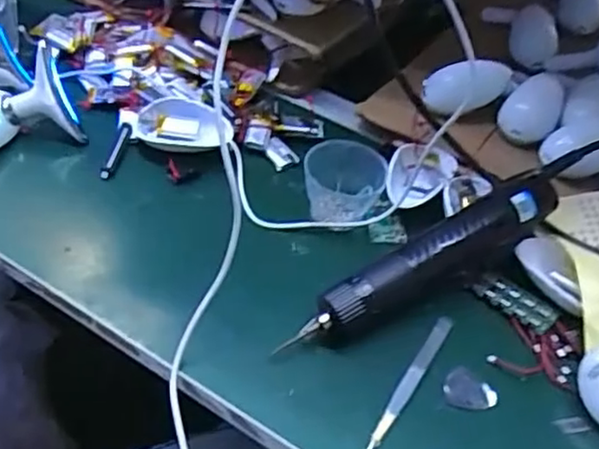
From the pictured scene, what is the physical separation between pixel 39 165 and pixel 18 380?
1.196 ft

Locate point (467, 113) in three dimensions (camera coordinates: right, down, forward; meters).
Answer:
(0.154, -0.102, 0.618)

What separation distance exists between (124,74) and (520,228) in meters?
0.35

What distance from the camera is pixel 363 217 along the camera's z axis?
0.52 m

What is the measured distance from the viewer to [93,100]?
58.5 cm

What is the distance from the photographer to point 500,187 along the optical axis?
496 millimetres

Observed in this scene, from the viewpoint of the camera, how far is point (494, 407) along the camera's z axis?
0.43 meters

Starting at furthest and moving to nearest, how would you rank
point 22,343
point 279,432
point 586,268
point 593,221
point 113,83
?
point 22,343, point 113,83, point 593,221, point 586,268, point 279,432

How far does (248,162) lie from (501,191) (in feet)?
0.68

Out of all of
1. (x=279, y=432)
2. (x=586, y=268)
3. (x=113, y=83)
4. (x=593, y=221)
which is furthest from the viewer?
(x=113, y=83)

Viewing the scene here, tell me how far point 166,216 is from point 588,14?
0.54m

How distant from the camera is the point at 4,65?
569 millimetres

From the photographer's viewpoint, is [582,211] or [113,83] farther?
[113,83]

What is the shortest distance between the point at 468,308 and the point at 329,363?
11.6 cm

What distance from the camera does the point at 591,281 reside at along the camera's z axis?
1.545 feet

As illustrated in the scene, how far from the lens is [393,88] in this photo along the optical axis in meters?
0.64

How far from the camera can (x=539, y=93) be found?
617 mm

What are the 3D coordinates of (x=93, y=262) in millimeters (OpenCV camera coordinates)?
(-189, 34, 603)

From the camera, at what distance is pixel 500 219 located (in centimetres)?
47.6

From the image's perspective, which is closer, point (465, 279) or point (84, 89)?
point (465, 279)

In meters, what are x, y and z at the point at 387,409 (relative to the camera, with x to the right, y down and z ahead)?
(0.054, 0.115, 0.417)

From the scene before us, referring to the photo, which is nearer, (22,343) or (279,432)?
(279,432)

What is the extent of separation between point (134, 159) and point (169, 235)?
0.236 feet
